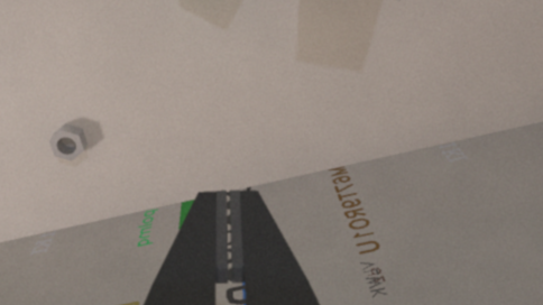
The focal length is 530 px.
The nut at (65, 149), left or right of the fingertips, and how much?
Something like 5.4 in left.

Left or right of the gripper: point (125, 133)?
Left, judging by the image.

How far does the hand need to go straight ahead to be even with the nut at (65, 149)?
Roughly 11.7 in ahead of the tips.

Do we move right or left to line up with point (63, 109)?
My answer: left.

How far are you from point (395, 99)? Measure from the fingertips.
Around 14.1 in, I'd say.

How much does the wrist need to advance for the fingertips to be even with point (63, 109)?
12.0 in.

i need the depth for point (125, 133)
It's about 18.1 in away.

